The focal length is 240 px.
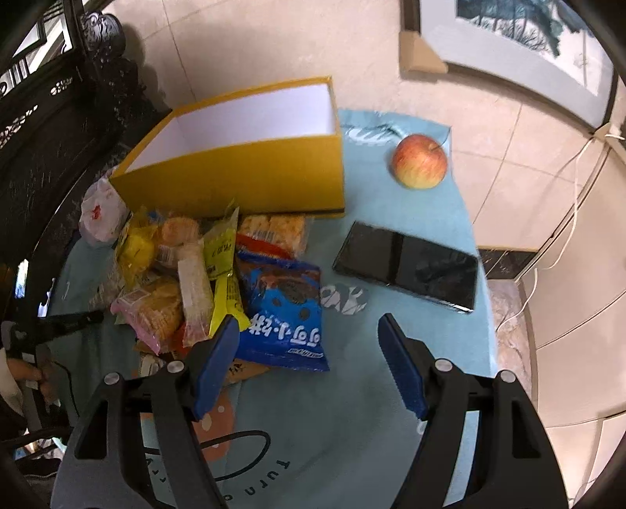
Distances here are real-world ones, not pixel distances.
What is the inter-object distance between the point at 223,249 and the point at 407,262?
0.20 metres

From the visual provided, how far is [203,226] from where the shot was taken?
299mm

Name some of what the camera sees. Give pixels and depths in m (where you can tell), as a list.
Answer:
- dark carved cabinet (58, 129)
- red apple (421, 160): 0.265 m
- black phone (407, 266): 0.245 m
- blue cookie packet (282, 309): 0.192 m
- open yellow box (243, 165): 0.231 m

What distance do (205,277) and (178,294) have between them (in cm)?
3.7

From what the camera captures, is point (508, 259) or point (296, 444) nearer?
point (296, 444)

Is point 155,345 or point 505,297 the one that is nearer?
point 155,345

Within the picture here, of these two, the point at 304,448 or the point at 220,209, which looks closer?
the point at 304,448

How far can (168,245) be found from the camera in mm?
248

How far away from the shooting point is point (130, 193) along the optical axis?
26.1cm

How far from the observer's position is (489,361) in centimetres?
17.8

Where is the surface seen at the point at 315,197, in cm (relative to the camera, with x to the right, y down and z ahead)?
(0.6, -6.8, 27.0)

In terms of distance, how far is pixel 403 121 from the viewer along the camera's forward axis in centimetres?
39.3

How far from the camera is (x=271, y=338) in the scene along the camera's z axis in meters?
0.18

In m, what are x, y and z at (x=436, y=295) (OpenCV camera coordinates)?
(0.130, 0.039, 0.222)

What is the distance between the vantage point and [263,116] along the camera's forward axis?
38.7 centimetres

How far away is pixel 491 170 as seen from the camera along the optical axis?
500mm

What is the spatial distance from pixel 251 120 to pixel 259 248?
0.959 feet

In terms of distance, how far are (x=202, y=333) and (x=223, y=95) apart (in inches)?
15.69
